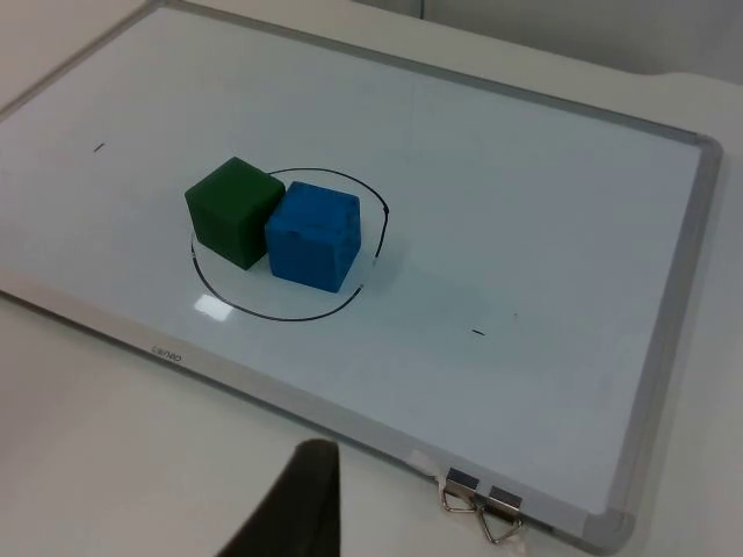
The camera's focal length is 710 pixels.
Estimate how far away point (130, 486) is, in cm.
40.3
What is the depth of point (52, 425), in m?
0.430
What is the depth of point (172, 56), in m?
0.691
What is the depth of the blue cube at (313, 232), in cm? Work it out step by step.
Actual size ≈ 6.6 cm
Opposite edges: (299, 282), (326, 189)
Size in the image = √((326 - 299)² + (282 - 189)²) = 97 px
Depth = focal length · actual size / size in the image = 710 · 6.6 / 97 = 48.3 cm
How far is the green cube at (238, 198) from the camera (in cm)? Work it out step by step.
Actual size ≈ 6.5 cm
Opposite edges: (211, 249), (255, 168)
Size in the image = √((255 - 211)² + (249 - 168)²) = 92 px
Depth = focal length · actual size / size in the image = 710 · 6.5 / 92 = 50.2 cm
